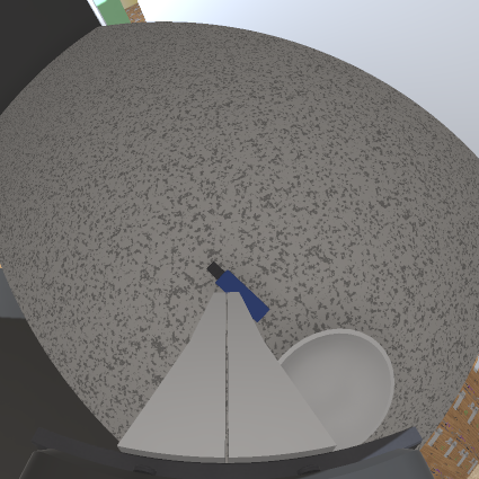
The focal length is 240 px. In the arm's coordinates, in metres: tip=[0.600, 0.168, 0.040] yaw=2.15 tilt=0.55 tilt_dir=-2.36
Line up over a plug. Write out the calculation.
Plug: at (234, 285)
Spot straight below the gripper: (234, 307)
Gap right in the picture ~ 0.001 m
Gap up in the picture ~ 0.015 m
Picture right, in the arm's axes = (cos(yaw), sin(yaw)) = (cos(2.15), sin(2.15)) = (-0.547, 0.837)
Picture up, in the arm's axes = (-sin(yaw), cos(yaw)) = (-0.837, -0.547)
Move = gap right * picture right + gap up * picture up = 0.001 * (-0.547, 0.837) + 0.015 * (-0.837, -0.547) = (-0.013, -0.007) m
New position = tip + move = (0.600, 0.168) + (-0.013, -0.007) = (0.587, 0.161) m
Length of the move = sqrt((-0.013)**2 + (-0.007)**2) = 0.015 m
Already lined up (within 0.02 m)? 0.015 < 0.02, so yes
